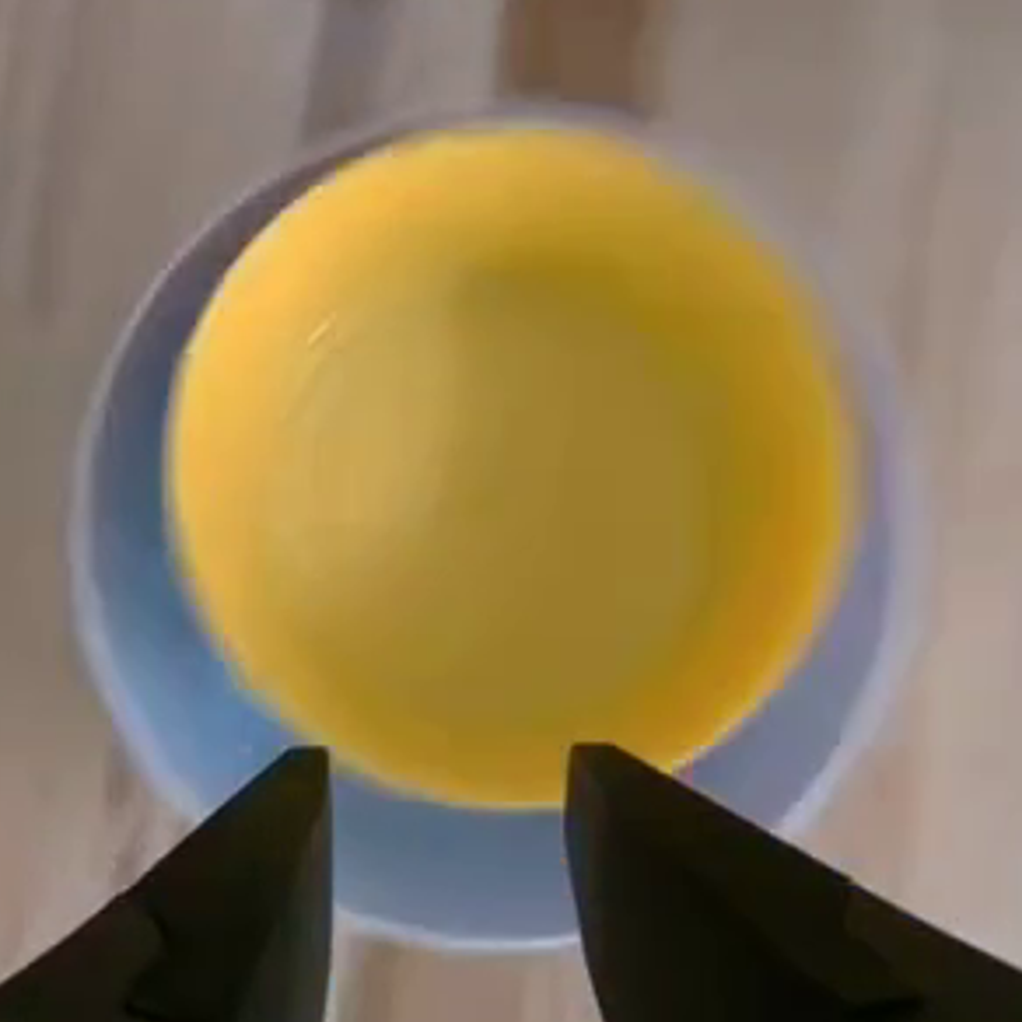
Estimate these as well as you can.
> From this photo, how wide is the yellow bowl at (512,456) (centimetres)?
About 11.7 cm.
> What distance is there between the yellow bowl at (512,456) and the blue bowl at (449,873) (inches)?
About 3.3 in.
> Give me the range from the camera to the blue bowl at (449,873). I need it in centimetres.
About 21.5 cm.
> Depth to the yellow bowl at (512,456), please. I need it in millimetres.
About 232 mm.
